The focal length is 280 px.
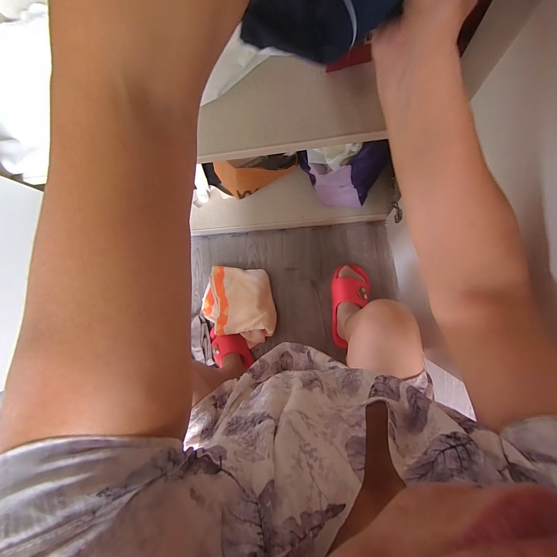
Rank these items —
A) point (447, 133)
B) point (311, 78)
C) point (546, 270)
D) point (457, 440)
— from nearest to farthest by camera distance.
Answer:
1. point (457, 440)
2. point (447, 133)
3. point (546, 270)
4. point (311, 78)

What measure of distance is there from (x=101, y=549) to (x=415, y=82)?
1.008ft

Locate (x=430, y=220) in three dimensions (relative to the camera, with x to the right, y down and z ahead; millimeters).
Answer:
(136, -52, 250)

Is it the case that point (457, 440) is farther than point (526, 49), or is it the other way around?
point (526, 49)

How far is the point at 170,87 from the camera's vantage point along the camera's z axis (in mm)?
125

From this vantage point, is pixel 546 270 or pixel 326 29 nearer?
pixel 326 29

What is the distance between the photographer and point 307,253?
87.3cm

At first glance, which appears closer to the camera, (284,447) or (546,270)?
(284,447)

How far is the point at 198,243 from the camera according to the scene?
93.2cm

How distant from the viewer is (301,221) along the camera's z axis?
805 millimetres

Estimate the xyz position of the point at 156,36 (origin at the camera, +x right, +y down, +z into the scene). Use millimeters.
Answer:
(-49, -98, 112)

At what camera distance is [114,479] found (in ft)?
0.323

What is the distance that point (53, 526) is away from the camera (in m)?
0.086

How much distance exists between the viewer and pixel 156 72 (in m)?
0.118

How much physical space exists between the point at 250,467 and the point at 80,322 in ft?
0.368

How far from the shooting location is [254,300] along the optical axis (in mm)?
802

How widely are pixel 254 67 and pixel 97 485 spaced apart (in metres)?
0.502

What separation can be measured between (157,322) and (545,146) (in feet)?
1.009

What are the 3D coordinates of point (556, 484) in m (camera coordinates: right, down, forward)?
(0.153, 0.113, 0.152)

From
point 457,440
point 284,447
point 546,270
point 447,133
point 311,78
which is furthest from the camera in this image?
point 311,78

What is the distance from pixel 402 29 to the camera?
204mm

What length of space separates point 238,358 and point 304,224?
1.453ft

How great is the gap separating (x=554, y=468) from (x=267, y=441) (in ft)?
0.538
